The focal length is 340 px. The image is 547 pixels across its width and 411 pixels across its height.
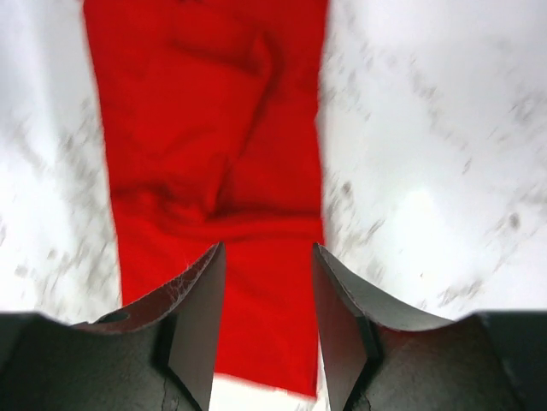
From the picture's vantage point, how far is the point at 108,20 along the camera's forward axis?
0.308m

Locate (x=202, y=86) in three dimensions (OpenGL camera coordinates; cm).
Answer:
(-6.0, 10.4, -29.2)

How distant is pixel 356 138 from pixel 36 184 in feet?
1.195

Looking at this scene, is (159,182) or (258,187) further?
(159,182)

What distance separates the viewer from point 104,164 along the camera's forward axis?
0.352m

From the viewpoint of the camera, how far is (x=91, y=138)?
0.351 metres

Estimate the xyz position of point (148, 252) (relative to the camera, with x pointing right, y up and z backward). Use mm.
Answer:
(-130, -48, -350)

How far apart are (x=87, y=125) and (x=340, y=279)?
34.5 centimetres

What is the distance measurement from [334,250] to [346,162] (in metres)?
0.079

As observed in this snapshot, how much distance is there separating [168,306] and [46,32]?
1.276 ft

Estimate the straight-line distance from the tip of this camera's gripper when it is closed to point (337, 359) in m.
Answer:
0.065

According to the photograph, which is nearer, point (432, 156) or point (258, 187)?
point (432, 156)

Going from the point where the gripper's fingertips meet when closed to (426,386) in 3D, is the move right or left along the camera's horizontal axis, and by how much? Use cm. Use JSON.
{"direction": "right", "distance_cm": 2.4}

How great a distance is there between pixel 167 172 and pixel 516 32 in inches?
11.78

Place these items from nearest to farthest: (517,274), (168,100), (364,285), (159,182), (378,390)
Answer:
(378,390) < (364,285) < (517,274) < (168,100) < (159,182)

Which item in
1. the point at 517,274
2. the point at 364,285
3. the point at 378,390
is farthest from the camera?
the point at 517,274

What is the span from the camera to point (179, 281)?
0.335 ft

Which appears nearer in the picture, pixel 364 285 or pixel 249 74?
pixel 364 285

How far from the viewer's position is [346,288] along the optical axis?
9.5 cm

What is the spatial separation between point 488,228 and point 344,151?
0.420ft

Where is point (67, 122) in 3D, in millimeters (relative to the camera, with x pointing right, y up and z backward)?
(-219, 90, -356)

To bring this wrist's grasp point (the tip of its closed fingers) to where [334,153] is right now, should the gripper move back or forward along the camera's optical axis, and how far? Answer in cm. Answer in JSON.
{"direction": "forward", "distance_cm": 13.3}

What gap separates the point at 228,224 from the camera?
12.23 inches

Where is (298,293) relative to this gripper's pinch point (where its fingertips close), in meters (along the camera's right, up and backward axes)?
(0.026, -0.059, -0.157)

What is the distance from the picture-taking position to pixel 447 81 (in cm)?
24.8

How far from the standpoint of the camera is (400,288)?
0.949 ft

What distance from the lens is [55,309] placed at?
420 millimetres
